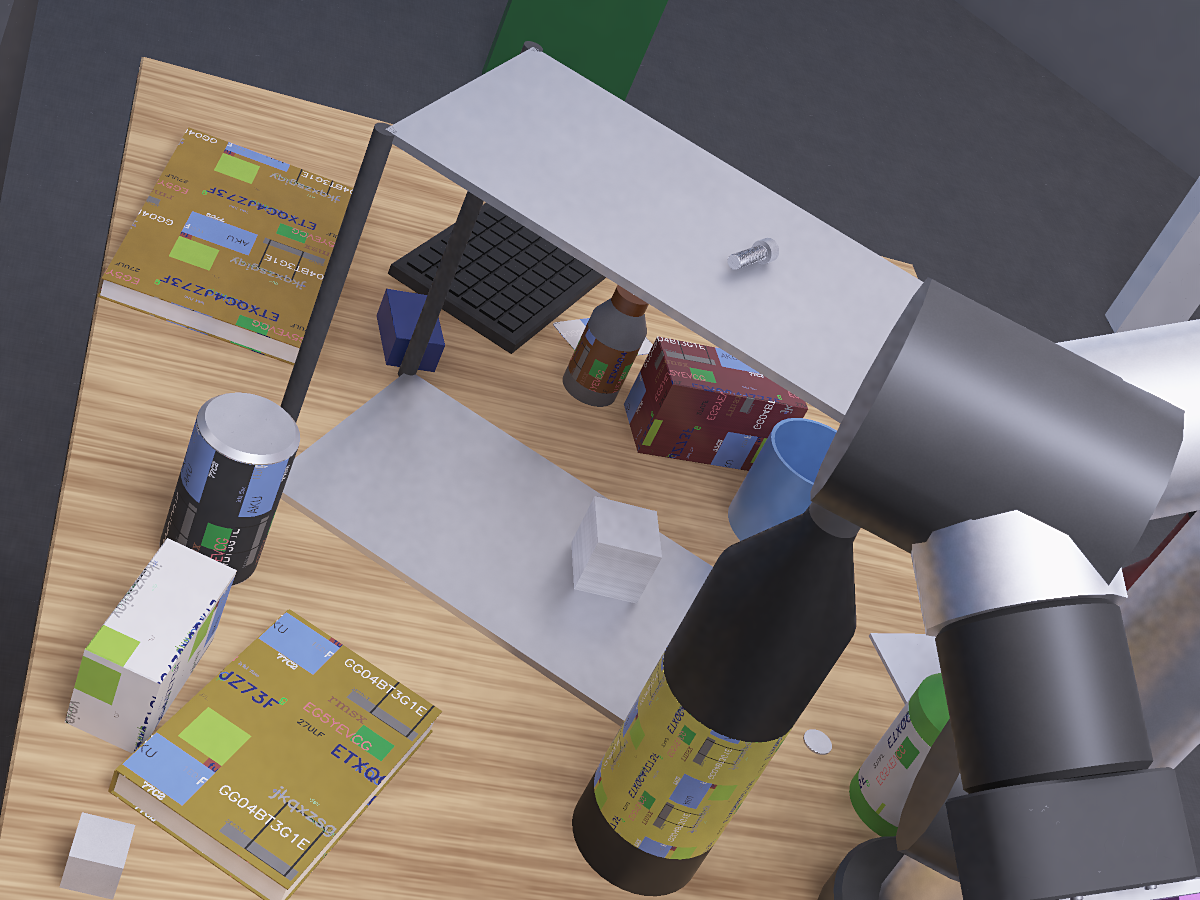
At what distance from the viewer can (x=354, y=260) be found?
1.496 meters

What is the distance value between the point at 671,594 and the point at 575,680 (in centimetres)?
13.6

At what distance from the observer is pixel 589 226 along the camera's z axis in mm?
1068

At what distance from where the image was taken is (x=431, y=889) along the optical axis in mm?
1043

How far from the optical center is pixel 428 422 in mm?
1360

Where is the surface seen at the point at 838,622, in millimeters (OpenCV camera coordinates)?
(132, 95, 968)

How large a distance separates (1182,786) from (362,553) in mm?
1699

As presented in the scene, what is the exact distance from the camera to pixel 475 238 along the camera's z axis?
5.135 feet

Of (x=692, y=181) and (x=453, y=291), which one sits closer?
(x=692, y=181)

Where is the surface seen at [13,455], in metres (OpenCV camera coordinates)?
(-0.730, 0.007, 2.176)

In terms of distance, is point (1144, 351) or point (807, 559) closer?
point (1144, 351)

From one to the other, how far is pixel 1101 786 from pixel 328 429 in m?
0.777

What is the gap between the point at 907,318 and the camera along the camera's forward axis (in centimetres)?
72.7

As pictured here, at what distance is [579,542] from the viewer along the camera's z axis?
1294 mm

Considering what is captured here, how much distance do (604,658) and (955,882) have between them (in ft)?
0.989

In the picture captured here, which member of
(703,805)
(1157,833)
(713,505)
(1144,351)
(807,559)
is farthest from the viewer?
(713,505)

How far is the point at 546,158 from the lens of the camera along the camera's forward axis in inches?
43.75
